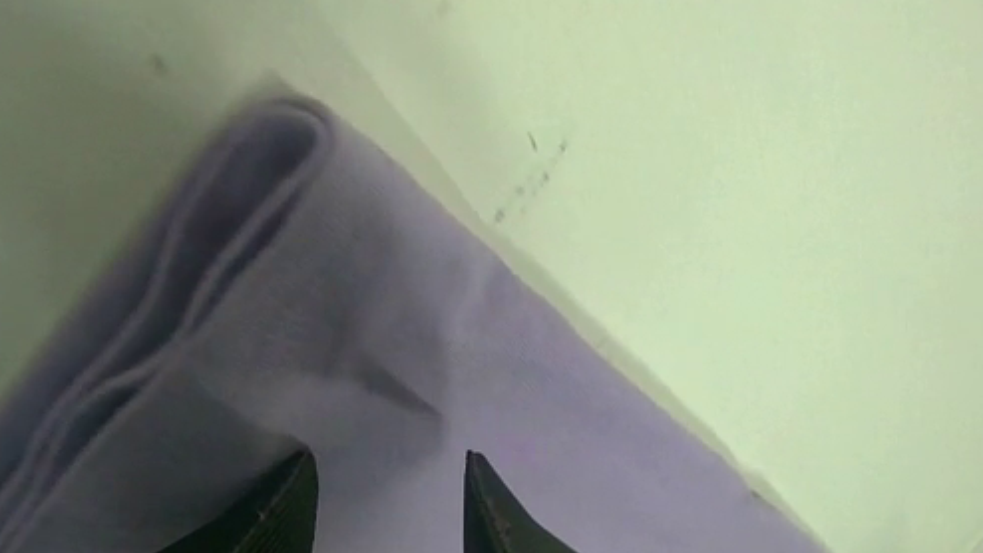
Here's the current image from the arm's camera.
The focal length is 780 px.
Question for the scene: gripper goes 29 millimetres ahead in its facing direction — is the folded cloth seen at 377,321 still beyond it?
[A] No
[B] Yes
[A] No

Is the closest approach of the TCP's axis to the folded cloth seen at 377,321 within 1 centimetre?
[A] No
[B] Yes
[A] No

